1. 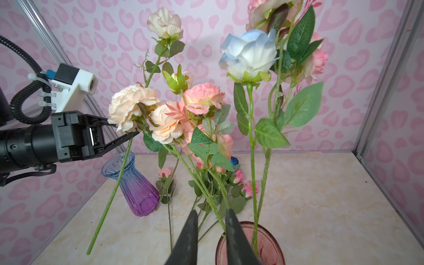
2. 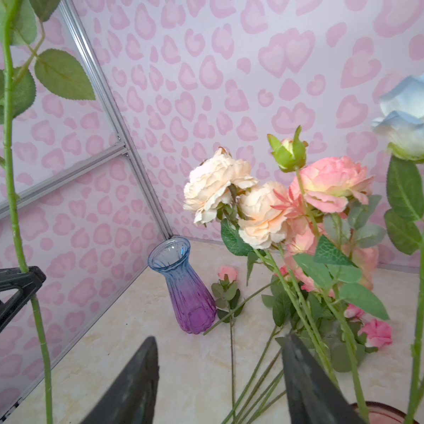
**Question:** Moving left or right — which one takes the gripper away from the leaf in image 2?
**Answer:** right

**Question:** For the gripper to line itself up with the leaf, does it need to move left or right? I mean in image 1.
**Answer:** right

